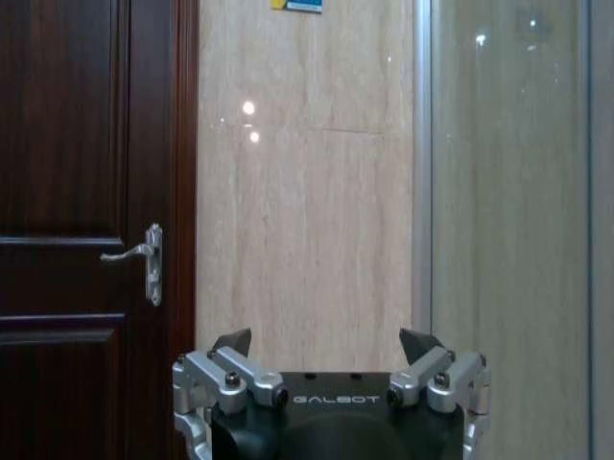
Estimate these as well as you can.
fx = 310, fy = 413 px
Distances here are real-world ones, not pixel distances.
The spot at pixel x=79, y=306 lies at a distance from the spot at pixel x=484, y=317 of about 88.5 cm.
The spot at pixel x=71, y=216 lies at a distance from the spot at pixel x=379, y=316 of about 75.9 cm.
The spot at pixel x=412, y=130 lies at a distance from the spot at pixel x=340, y=417 of about 73.0 cm.
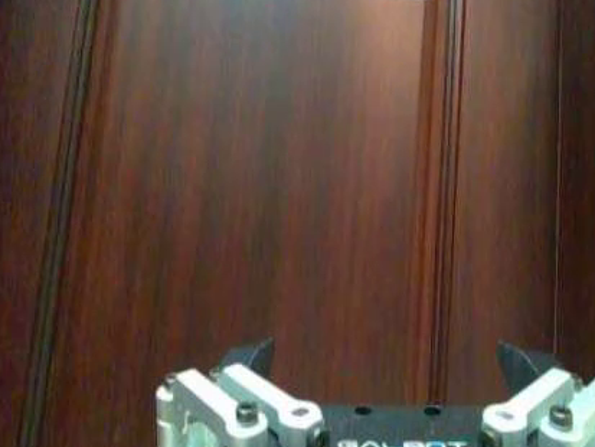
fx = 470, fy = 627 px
The spot at pixel x=3, y=41 lies at a distance from the spot at pixel x=326, y=241 of about 39.7 cm.
The spot at pixel x=398, y=280 lies at a distance from the spot at pixel x=288, y=270 of about 12.0 cm.
The spot at pixel x=340, y=23 lies at a distance from the spot at pixel x=444, y=108 of about 14.1 cm.
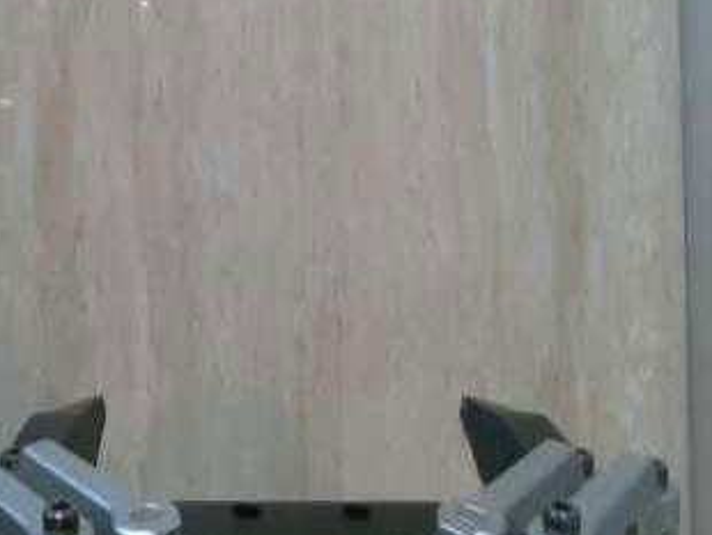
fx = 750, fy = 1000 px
The spot at pixel x=336, y=180 lies at a distance from the spot at pixel x=345, y=233 of about 2.6 cm.
The spot at pixel x=596, y=400 lies at a distance from the spot at pixel x=24, y=304 of about 37.2 cm.
The spot at pixel x=189, y=191 lies at a distance from the spot at pixel x=166, y=478 of about 13.4 cm.
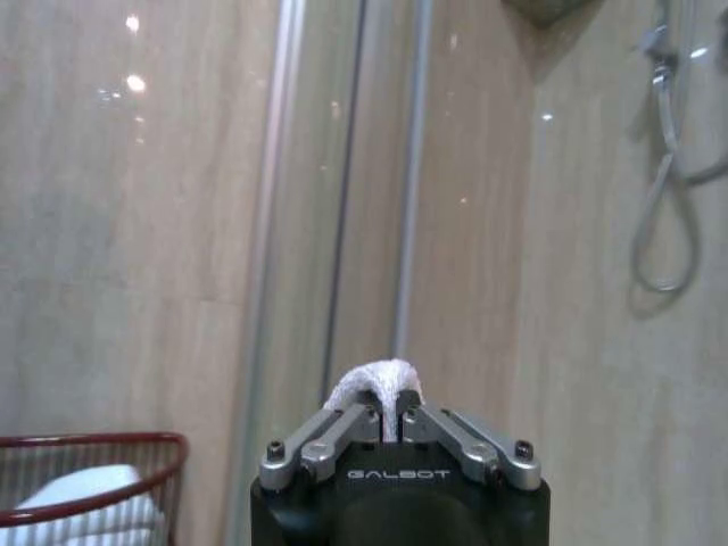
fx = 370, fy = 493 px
The spot at pixel x=82, y=435 lies at a distance from the spot at pixel x=410, y=262 of about 72.5 cm.
The spot at pixel x=114, y=391 lies at a distance from the spot at pixel x=636, y=257 of about 120.4 cm.
The spot at pixel x=595, y=460 lies at a distance from the spot at pixel x=444, y=64 of about 89.9 cm.
